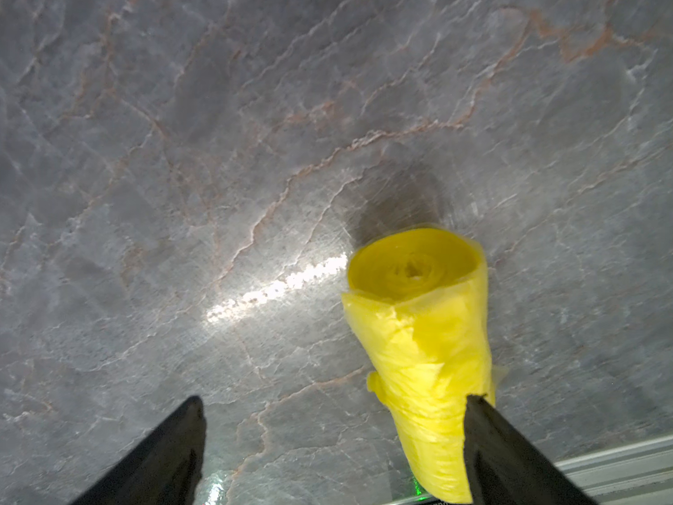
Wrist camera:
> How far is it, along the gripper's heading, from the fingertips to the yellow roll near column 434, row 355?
The yellow roll near column 434, row 355: 0.012 meters.
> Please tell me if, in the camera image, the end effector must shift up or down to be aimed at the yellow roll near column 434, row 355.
Looks like up.
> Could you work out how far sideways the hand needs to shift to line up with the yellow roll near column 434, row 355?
Just about 0.034 meters to the right.
